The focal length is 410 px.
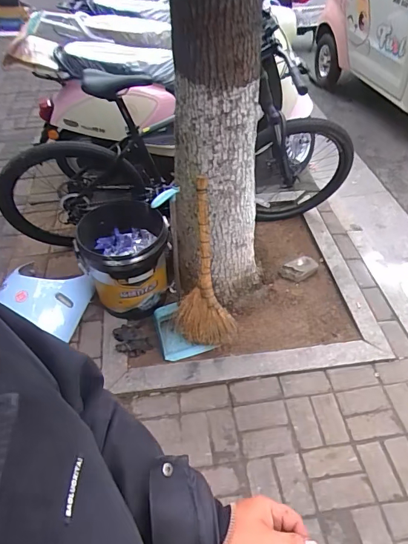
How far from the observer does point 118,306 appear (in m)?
1.777

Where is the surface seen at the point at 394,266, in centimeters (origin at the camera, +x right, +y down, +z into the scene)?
(103.8, -2.8, 220.9)

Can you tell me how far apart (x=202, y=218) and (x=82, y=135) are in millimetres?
975

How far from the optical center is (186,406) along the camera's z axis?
1555 mm

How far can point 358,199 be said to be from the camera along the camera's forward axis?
275.5 cm

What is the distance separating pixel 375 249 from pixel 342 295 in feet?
1.501

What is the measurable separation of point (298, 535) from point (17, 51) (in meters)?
2.332

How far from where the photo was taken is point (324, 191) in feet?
7.412

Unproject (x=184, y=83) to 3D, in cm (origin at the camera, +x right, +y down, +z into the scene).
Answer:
(-6.4, -60.7, 131.3)

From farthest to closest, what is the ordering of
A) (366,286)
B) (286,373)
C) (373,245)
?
(373,245) → (366,286) → (286,373)

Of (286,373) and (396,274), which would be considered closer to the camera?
(286,373)

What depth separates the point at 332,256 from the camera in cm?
211.1

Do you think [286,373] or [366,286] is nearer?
[286,373]

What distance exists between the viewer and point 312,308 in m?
1.936

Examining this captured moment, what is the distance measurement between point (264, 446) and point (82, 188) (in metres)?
1.345

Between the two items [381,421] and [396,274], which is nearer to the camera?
[381,421]

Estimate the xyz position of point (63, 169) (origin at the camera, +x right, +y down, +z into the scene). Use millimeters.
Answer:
(-748, -547, 2169)

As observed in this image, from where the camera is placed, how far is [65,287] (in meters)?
1.791

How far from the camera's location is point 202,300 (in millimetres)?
1662

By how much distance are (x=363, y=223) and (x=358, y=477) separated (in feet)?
5.089

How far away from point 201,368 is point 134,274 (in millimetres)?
467

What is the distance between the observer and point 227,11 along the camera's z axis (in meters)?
1.093

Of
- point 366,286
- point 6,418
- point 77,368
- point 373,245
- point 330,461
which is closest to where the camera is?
point 6,418
